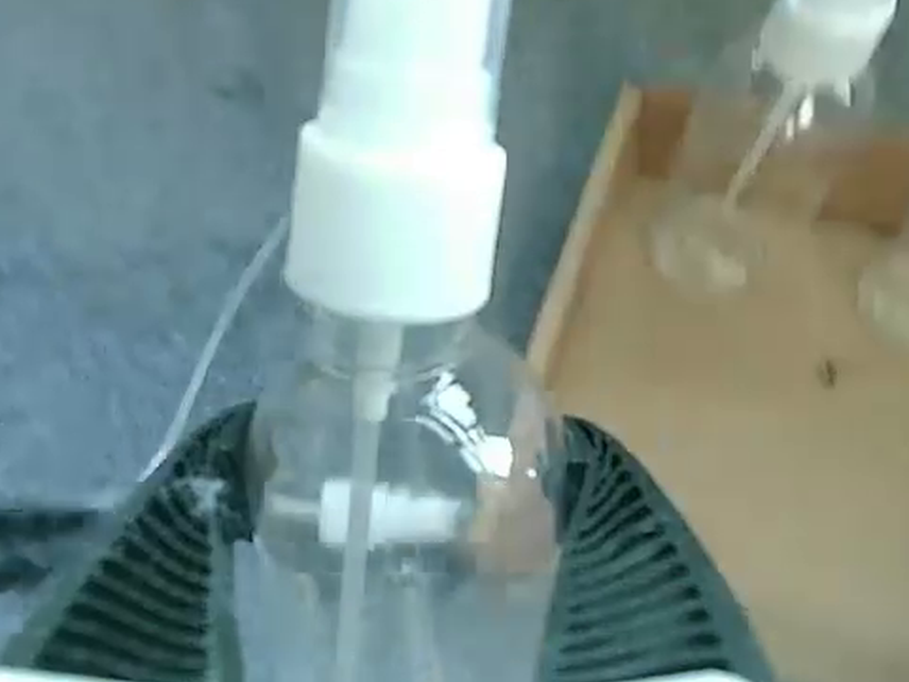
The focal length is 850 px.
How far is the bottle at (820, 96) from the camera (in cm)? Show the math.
Actual size ≈ 3.6 cm
Edge pixels: (734, 44), (868, 126)
Apparent size = √((868 - 734)² + (126 - 44)²) = 157 px
Distance = focal length · actual size / apparent size = 850 · 3.6 / 157 = 19.5 cm
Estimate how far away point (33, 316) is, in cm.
28.2
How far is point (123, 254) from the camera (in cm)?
29.1
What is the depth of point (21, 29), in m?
0.35
